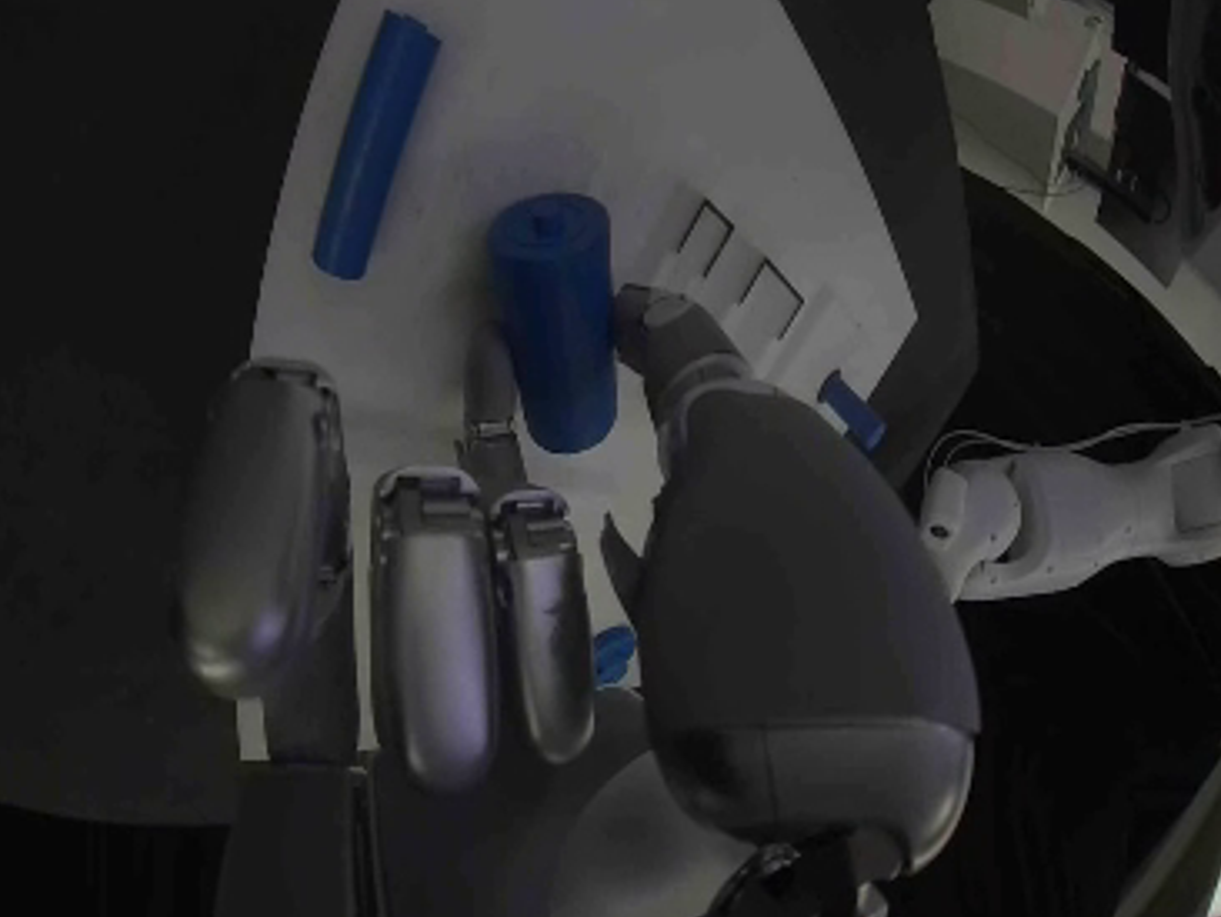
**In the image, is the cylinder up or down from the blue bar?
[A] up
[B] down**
[B]

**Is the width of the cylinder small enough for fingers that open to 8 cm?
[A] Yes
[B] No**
[A]

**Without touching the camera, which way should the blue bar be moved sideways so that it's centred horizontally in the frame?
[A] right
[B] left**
[A]

